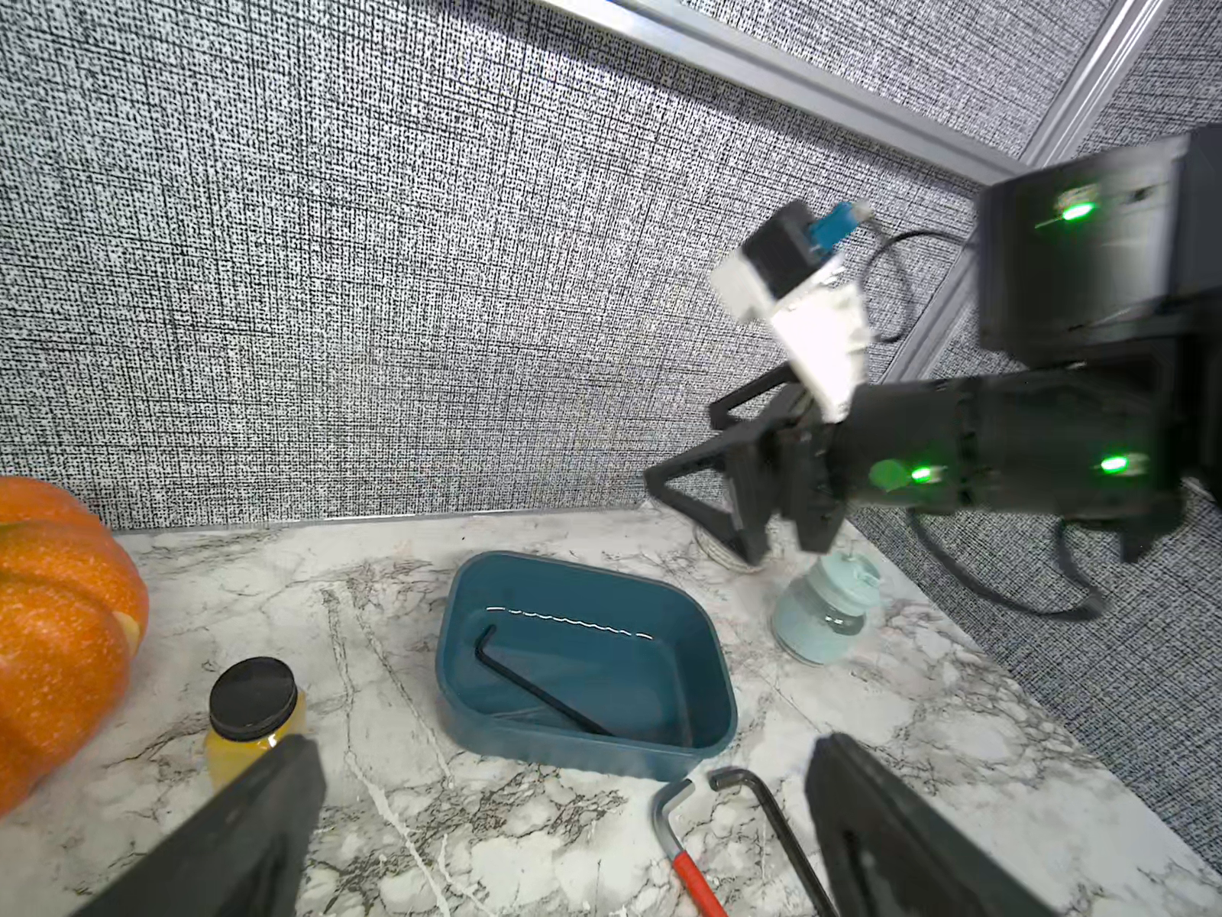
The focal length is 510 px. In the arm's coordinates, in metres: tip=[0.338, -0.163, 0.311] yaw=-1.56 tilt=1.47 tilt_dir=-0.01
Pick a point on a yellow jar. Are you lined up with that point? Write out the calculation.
Yellow jar: pixel (254, 719)
Going straight down, the gripper lands: below the picture
Gap right in the picture ≈ -0.118 m
Gap up in the picture ≈ 0.111 m
Picture right, in the arm's axes = (cos(yaw), sin(yaw)) = (cos(-1.56), sin(-1.56)) = (0.011, -1.000)
Picture up, in the arm's axes = (-sin(yaw), cos(yaw)) = (1.000, 0.011)
Move = gap right × picture right + gap up × picture up = -0.118 × (0.011, -1.000) + 0.111 × (1.000, 0.011) = (0.110, 0.119) m
Target = tip + move = (0.338, -0.163) + (0.110, 0.119) = (0.448, -0.044) m
Distance to move = √(0.110² + 0.119²) = 0.162 m
Lined up (within 0.02 m)? 0.162 ≥ 0.02, so no
